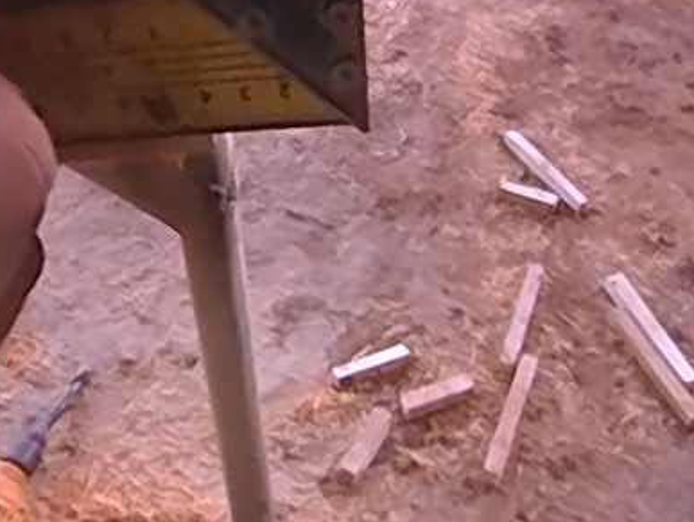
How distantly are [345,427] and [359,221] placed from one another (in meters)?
0.37

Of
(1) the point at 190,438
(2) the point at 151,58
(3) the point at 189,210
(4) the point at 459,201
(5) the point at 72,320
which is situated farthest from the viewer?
(4) the point at 459,201

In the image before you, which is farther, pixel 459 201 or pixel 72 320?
pixel 459 201

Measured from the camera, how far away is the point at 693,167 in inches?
61.42

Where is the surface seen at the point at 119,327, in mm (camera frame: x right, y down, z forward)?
(-301, 88, 1359)

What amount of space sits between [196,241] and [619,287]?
2.552 feet

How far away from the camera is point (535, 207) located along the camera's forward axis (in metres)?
1.50

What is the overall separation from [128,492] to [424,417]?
359 millimetres

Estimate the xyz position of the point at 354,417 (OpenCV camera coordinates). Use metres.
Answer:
(0.009, 0.189, 1.244)

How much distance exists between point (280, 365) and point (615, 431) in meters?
0.42

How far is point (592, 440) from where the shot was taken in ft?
3.99

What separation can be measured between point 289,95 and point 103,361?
110.2cm

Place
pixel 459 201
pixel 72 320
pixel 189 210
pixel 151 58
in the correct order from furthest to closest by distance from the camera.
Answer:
pixel 459 201
pixel 72 320
pixel 189 210
pixel 151 58

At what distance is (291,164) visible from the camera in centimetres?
157.6

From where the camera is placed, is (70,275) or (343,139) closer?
(70,275)

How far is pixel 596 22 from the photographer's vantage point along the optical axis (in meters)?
1.83

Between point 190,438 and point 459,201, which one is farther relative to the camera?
point 459,201

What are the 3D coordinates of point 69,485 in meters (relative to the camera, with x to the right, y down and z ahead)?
(-0.320, 0.258, 1.185)

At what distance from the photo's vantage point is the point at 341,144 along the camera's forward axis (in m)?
1.60

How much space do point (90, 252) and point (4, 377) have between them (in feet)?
0.77

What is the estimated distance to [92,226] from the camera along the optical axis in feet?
4.88

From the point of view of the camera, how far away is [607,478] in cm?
118.5

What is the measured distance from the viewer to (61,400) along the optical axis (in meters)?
1.27
